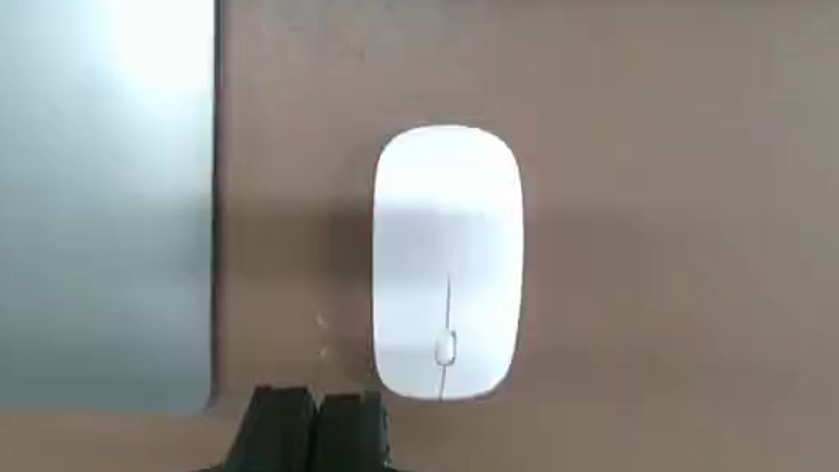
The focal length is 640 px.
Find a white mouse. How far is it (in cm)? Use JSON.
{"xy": [446, 261], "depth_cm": 25.1}
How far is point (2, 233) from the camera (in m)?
0.248
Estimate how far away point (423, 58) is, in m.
0.251
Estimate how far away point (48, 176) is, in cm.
24.5
